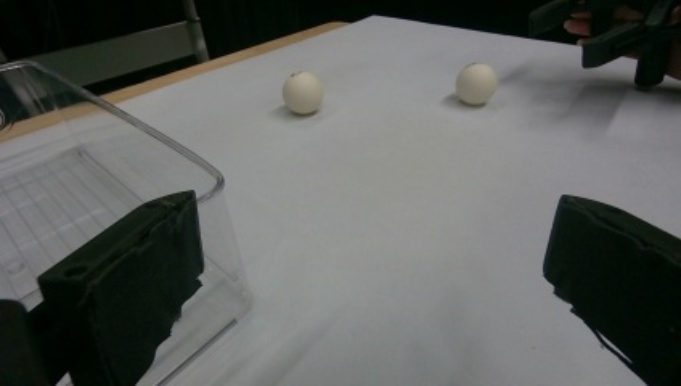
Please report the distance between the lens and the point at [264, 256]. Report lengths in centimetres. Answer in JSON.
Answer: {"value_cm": 21.0}
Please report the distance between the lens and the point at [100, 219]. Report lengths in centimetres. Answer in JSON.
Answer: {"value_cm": 23.7}
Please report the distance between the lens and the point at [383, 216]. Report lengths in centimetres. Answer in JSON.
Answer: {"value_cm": 23.6}
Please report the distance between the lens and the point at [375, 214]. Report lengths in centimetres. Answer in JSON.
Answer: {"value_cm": 23.7}
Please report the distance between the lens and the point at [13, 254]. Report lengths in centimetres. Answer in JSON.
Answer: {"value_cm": 21.4}
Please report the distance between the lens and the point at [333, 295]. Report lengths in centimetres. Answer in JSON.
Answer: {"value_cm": 18.8}
